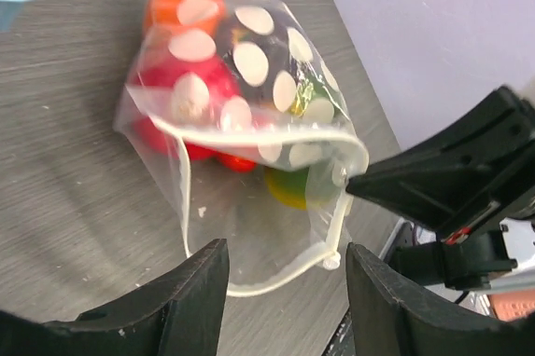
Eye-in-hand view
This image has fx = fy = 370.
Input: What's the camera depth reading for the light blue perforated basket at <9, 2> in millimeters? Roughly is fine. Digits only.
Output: 160
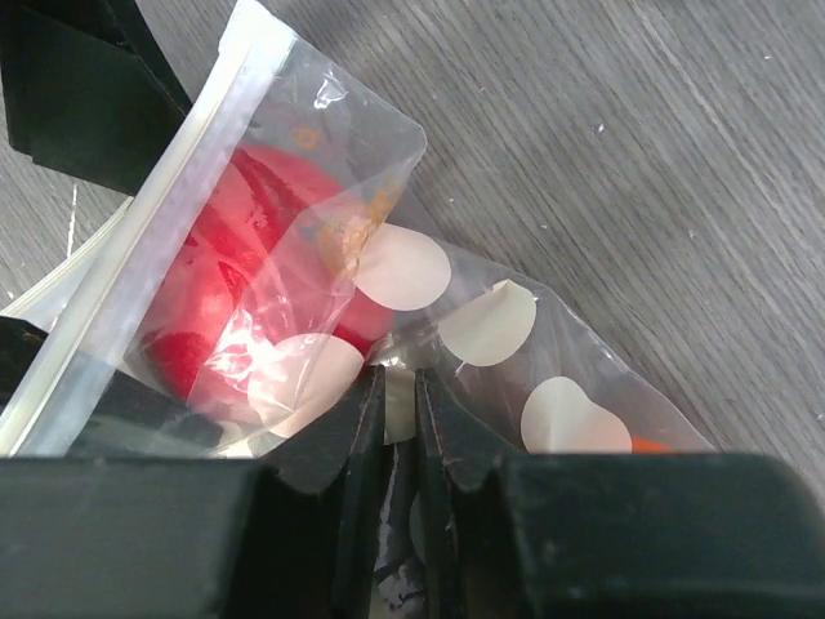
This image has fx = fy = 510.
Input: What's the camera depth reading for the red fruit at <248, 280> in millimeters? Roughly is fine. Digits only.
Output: 144
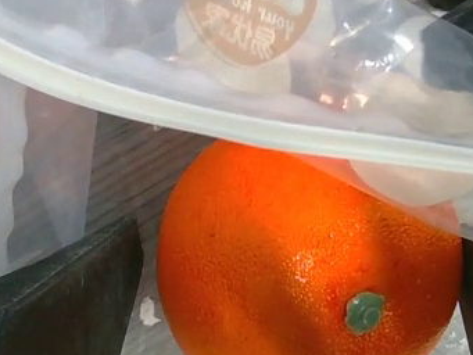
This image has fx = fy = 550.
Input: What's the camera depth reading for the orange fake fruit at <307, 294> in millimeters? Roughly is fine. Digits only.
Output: 108
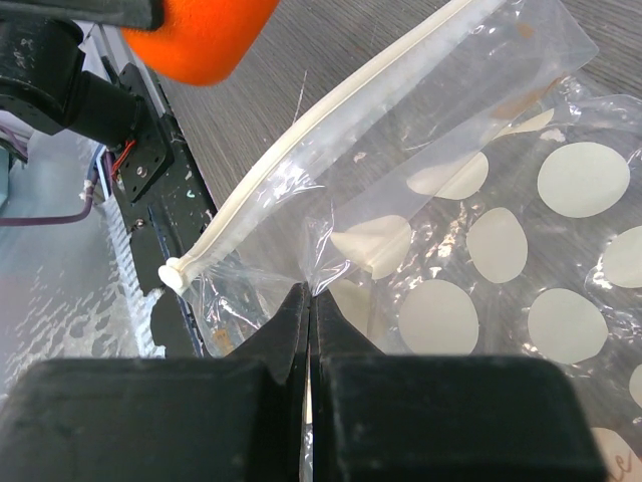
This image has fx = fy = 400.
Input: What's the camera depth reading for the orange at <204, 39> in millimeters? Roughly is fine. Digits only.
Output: 148
